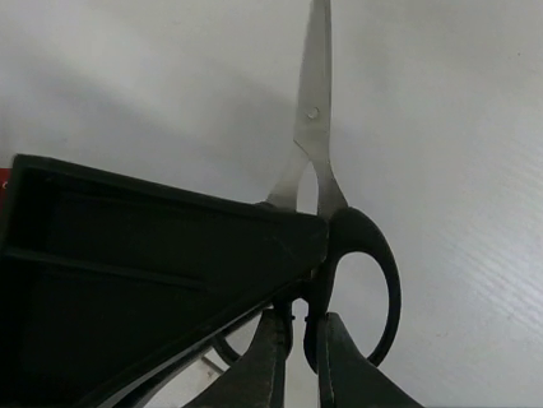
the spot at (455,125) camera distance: 23.4 centimetres
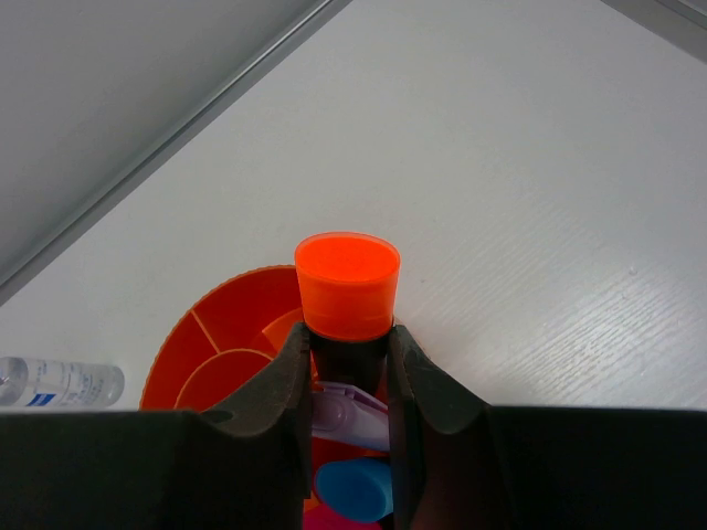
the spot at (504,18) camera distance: 32.5 centimetres
